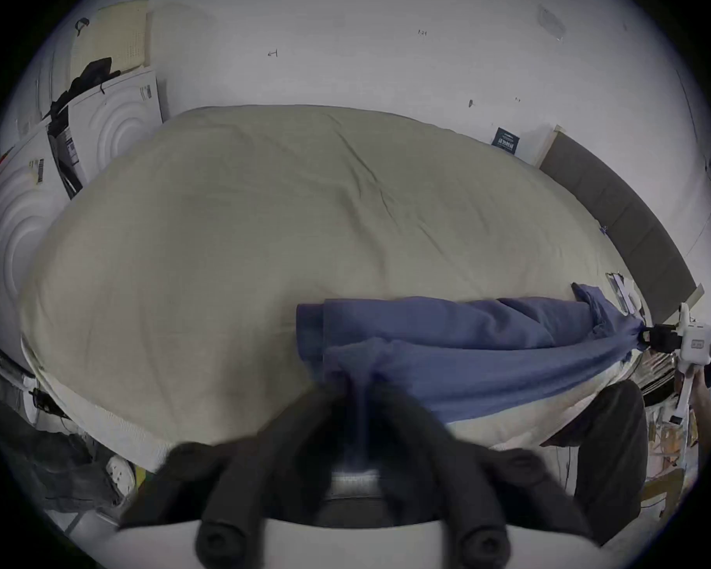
<question>Which is farther out, pixel (276,209) or pixel (448,325)?
[1] pixel (276,209)
[2] pixel (448,325)</question>
<answer>1</answer>
<question>How big is the depth gap between pixel (200,194) and pixel (243,359)?
[1] 0.108 m
[2] 0.219 m</question>
<answer>1</answer>
<question>Work out how far pixel (374,237) is from the camera's viewpoint.
[1] 0.174 m
[2] 0.257 m
[3] 0.080 m
[4] 0.118 m</question>
<answer>2</answer>
<question>How far from the camera would you say pixel (280,328) is?
[1] 0.181 m
[2] 0.351 m
[3] 0.682 m</question>
<answer>1</answer>
<question>distance camera pixel (292,134)
[1] 0.250 m
[2] 0.759 m
[3] 0.436 m</question>
<answer>3</answer>
<question>What is the Euclidean distance between pixel (243,359) and pixel (280,328)?
[1] 0.020 m
[2] 0.042 m
[3] 0.029 m
[4] 0.014 m</question>
<answer>2</answer>
